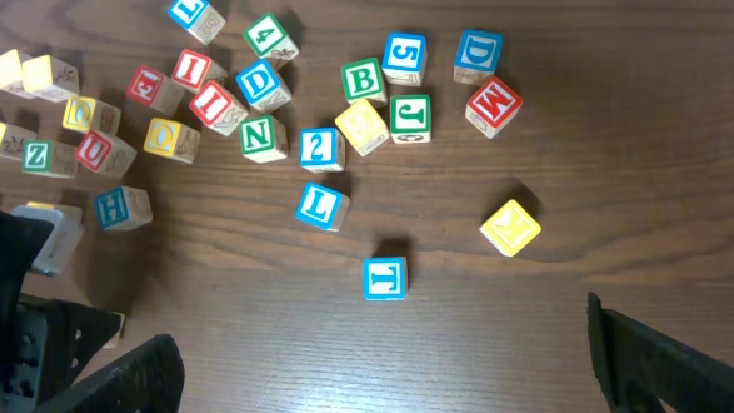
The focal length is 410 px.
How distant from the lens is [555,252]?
0.310 m

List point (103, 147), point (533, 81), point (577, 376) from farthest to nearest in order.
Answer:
1. point (103, 147)
2. point (533, 81)
3. point (577, 376)

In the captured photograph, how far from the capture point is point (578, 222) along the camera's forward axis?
0.309 metres

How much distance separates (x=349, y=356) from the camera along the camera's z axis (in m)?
0.331

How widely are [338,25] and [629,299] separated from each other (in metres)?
0.326

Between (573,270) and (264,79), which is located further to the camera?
(264,79)

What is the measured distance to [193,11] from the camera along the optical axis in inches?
13.97

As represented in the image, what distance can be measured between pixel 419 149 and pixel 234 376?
0.249 m

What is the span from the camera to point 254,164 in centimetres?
36.2

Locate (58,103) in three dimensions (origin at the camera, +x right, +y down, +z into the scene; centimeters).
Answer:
(-31.0, -10.4, 40.9)

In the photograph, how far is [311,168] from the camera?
1.068ft

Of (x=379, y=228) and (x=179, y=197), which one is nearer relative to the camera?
(x=379, y=228)

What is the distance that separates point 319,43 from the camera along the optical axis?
1.190 feet

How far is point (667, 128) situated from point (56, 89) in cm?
53.2

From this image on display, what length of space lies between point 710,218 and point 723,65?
0.117 metres

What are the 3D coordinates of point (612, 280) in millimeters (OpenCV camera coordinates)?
(184, 56, 300)

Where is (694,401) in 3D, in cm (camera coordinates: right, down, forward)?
(5.3, 3.2, 6.4)

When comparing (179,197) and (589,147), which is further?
(179,197)

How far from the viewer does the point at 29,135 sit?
40.3 cm

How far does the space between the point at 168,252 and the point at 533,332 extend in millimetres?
319

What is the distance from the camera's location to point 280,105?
1.186ft

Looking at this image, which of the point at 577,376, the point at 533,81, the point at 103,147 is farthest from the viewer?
the point at 103,147

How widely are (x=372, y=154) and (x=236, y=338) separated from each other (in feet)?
0.644
